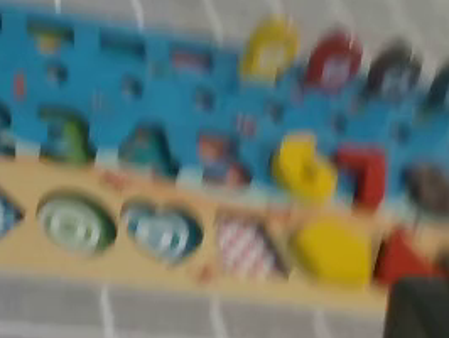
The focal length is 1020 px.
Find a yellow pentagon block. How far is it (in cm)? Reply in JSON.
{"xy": [329, 247], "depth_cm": 46.1}
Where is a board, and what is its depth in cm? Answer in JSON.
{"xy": [32, 139], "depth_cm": 45.9}
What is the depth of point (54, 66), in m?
0.507
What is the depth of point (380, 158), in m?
0.520
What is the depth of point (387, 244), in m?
0.478
